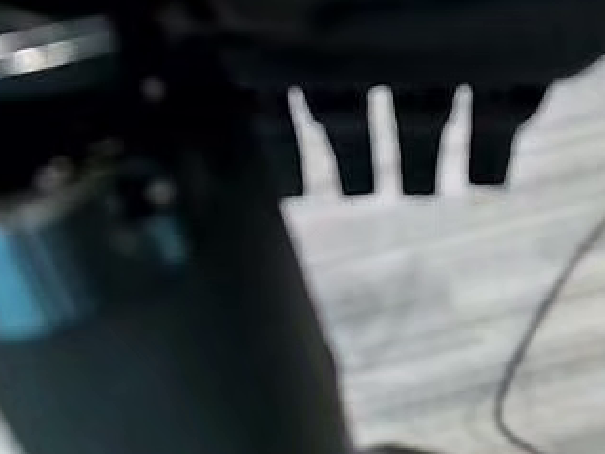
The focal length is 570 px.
Input: Along the viewing direction, how far away is the point at (241, 325) in millimeters? No need to be exact. Digits only.
Output: 84
Input: quick q: the point at (596, 304) under 1200 mm from the cam?
Output: Yes
Input: the point at (567, 123) vs the point at (289, 378), which is further away
Output: point at (567, 123)
Input: Compute the depth of the point at (438, 348) in camera coordinates. Answer in millimeters. No need to be exact. Digits only.
Output: 610
Input: Estimate the distance that separates the point at (289, 378) and the point at (313, 371). Answer in millimeters. No need to be exact. Digits only.
Output: 7
Input: Could you estimate how far the point at (313, 371) is from the camera in millimeters? No need to be exact. Digits only.
Output: 100
Input: Compute the norm of the vector from the point at (241, 325) to the point at (596, 304). Answer in millimeters. No need to be exact. Digits only.
Output: 597
Input: what is distance between the point at (438, 348) and the point at (567, 123)
Answer in millimeters. No need to be exact. Digits only.
Output: 295
